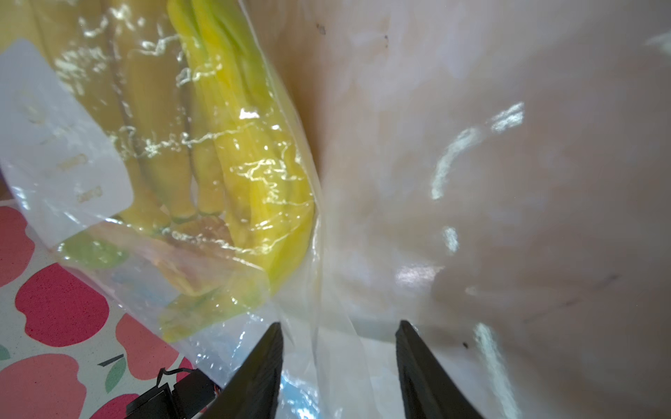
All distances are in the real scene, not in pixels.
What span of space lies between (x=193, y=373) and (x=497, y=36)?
0.585 metres

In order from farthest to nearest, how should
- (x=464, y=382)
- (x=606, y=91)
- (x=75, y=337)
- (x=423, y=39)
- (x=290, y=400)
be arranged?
(x=75, y=337)
(x=290, y=400)
(x=464, y=382)
(x=423, y=39)
(x=606, y=91)

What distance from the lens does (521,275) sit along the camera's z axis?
77mm

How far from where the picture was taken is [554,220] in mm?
68

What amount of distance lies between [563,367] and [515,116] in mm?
77

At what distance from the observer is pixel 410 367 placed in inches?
2.89

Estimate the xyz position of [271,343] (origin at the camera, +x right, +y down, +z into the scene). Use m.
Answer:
(-0.022, 0.045, 0.079)

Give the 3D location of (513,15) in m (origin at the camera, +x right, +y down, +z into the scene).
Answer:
(0.047, -0.047, 0.063)

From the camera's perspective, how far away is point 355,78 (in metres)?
0.098

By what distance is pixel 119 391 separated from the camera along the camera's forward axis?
592 mm

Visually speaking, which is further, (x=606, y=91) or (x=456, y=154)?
(x=456, y=154)

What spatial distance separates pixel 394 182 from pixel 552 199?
0.164 feet

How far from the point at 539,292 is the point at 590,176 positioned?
36mm

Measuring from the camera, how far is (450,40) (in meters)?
0.073

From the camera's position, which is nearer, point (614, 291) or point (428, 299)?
point (614, 291)

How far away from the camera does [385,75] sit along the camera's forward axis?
8.9cm

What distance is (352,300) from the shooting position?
0.136 metres

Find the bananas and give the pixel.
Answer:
(246, 163)
